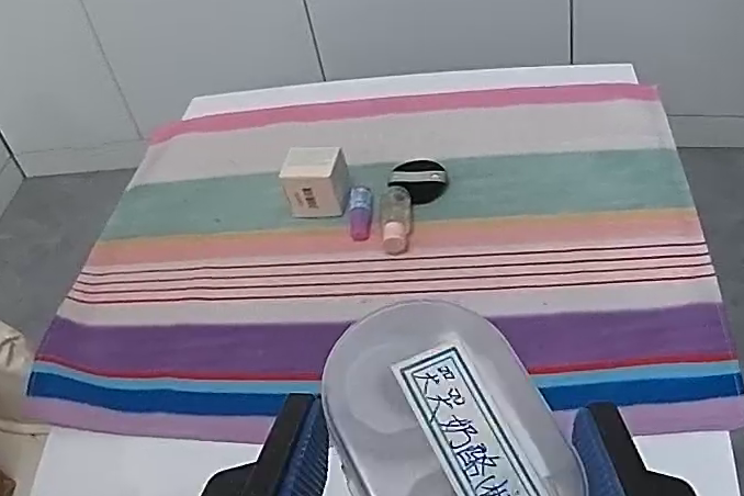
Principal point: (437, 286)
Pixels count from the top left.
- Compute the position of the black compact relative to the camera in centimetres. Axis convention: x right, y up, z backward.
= [-1.8, 6.0, -62.3]
